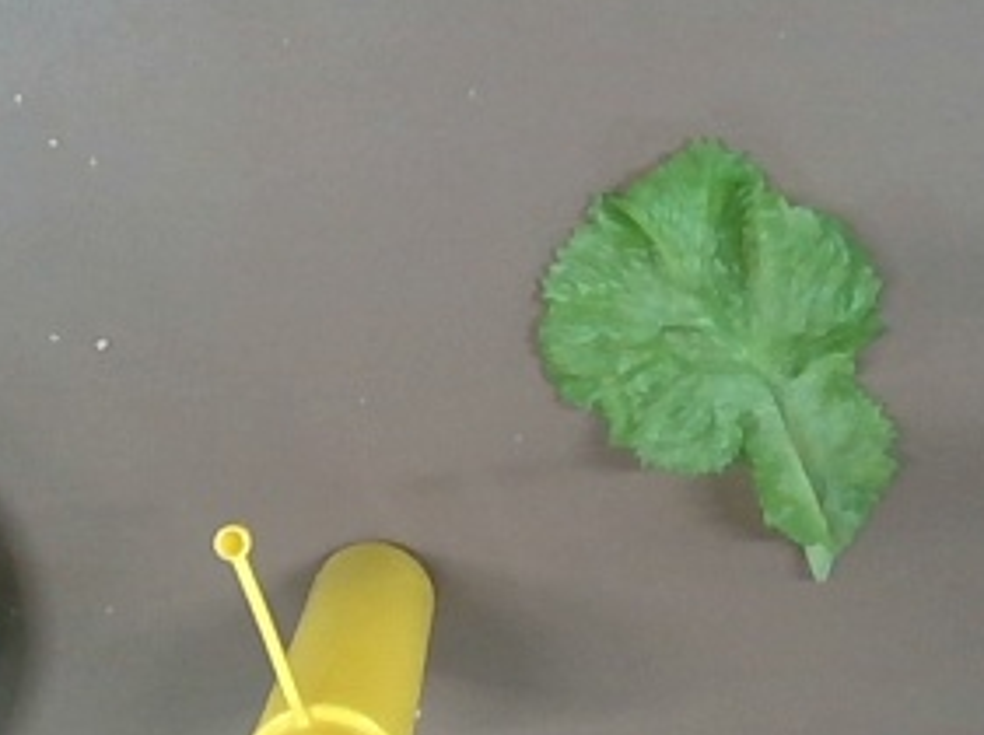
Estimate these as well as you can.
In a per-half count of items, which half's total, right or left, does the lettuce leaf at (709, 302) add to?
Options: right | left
right
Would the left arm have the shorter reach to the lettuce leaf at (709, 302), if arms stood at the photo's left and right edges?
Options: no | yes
no
